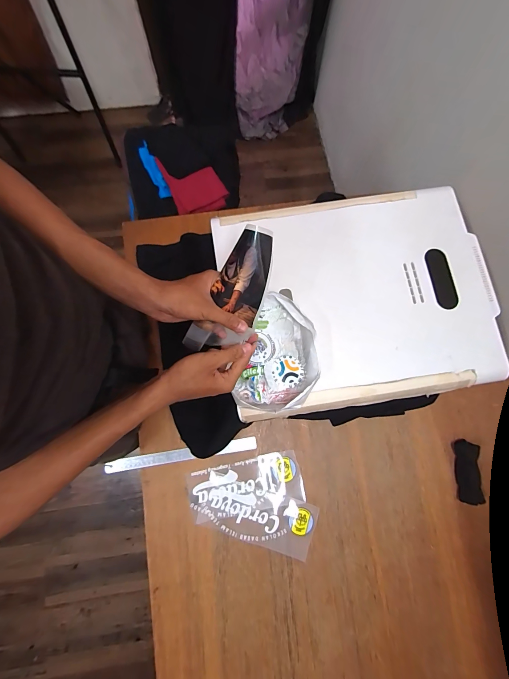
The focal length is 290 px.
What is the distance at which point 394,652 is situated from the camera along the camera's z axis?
0.587 metres

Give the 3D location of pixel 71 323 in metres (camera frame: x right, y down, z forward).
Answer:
(-0.201, -0.017, 0.320)

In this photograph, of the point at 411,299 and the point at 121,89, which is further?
the point at 121,89

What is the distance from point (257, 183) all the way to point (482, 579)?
181.3 centimetres

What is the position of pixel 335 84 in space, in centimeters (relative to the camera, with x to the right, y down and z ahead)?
(45.8, -143.6, 164.1)

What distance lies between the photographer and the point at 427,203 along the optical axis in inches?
23.41

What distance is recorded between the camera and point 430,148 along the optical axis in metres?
1.438

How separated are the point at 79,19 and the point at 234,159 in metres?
1.102

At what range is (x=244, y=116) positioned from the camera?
1738mm

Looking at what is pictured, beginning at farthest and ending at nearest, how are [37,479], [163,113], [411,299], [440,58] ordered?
1. [163,113]
2. [440,58]
3. [411,299]
4. [37,479]

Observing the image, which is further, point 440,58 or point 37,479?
point 440,58

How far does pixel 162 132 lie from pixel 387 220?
912mm

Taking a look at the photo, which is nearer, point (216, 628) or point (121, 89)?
point (216, 628)

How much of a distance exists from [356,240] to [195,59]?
5.274 ft

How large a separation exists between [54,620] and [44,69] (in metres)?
2.469

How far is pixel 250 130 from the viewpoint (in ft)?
5.729

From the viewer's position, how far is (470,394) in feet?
2.262

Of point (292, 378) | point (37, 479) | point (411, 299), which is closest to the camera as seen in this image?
point (37, 479)

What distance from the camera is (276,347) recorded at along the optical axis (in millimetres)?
517

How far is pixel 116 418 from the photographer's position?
0.354 meters

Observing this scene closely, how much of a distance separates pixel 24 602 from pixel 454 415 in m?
1.887

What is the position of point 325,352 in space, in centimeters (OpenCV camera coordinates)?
(13.2, 2.5, 54.4)

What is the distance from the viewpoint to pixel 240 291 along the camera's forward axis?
1.340 ft
